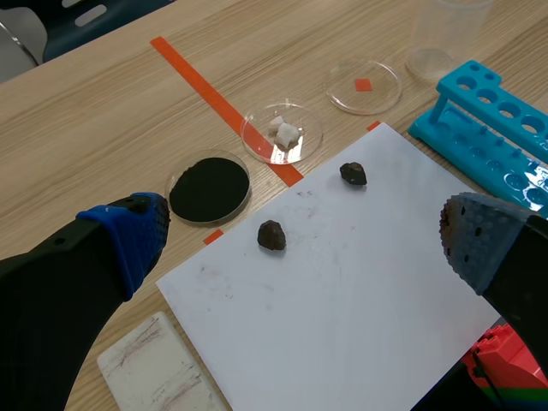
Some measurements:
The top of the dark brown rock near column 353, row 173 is 1.8 cm above the tabletop.
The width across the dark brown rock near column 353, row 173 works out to 2.3 cm.
